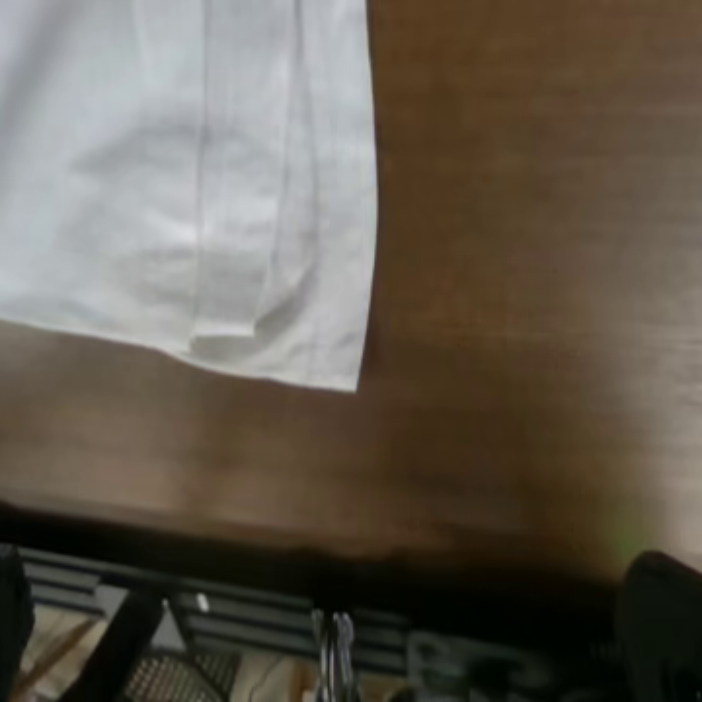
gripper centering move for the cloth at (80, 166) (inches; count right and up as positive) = [-3.5, 1.4]
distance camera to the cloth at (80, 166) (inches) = 9.0
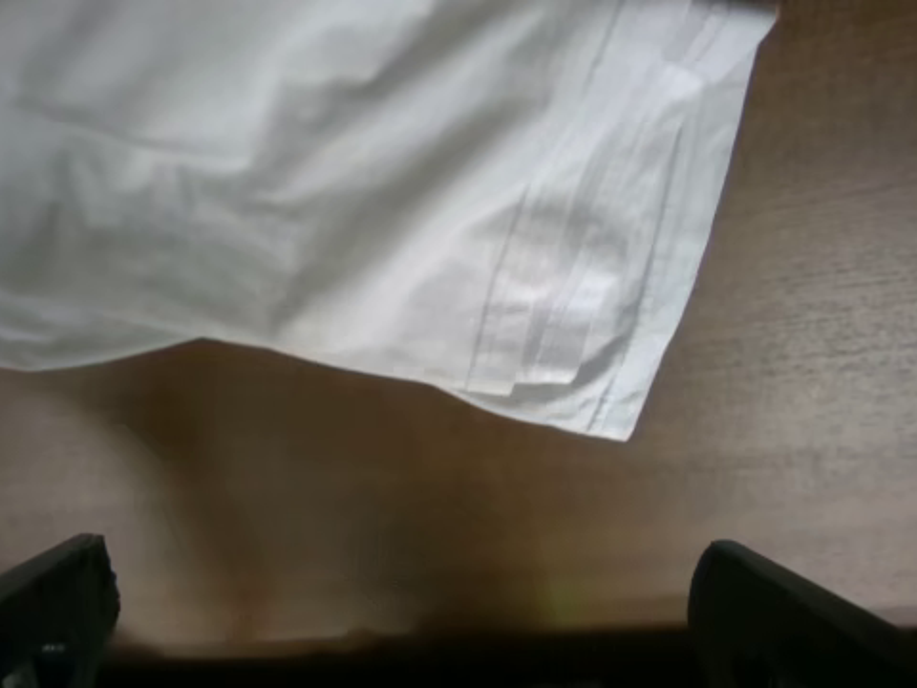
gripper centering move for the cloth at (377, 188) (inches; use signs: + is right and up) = [-0.5, 0.9]
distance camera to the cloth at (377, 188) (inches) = 10.1
